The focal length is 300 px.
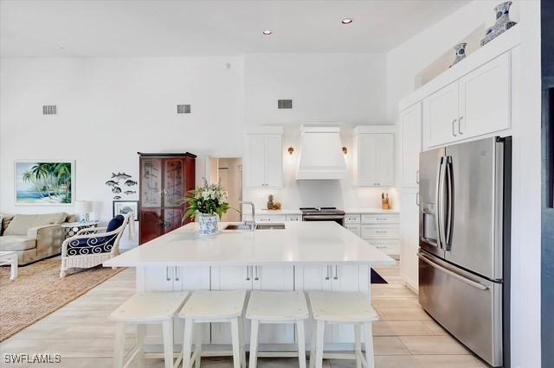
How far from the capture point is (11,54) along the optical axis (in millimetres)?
5969

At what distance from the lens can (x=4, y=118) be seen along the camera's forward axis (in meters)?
6.14

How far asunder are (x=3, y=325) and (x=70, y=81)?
196 inches

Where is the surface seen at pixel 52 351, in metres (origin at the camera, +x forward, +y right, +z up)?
(2.48, -1.85, -1.38)

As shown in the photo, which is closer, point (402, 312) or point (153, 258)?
point (153, 258)

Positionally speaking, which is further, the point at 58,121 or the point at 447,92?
the point at 58,121

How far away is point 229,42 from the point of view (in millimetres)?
5309

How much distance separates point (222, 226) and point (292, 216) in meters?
2.05

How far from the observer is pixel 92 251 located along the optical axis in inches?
185

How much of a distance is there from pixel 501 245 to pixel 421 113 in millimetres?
1806

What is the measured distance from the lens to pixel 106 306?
339 centimetres

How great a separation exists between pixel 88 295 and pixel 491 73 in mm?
4731

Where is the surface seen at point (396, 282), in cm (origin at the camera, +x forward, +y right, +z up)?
(416, 165, -136)

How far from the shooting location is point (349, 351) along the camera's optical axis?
2367mm

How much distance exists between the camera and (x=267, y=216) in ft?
17.4

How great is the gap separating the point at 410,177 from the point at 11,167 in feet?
24.6

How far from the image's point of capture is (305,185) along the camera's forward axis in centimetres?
582

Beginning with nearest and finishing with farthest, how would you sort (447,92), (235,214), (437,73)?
(447,92)
(437,73)
(235,214)

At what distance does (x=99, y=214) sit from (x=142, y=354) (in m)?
4.81

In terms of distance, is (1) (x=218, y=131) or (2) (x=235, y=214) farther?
(2) (x=235, y=214)

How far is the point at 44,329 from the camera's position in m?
2.84

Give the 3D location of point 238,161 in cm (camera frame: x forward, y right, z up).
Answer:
(804, -103, 61)

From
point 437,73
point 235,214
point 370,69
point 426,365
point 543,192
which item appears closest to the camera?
point 543,192
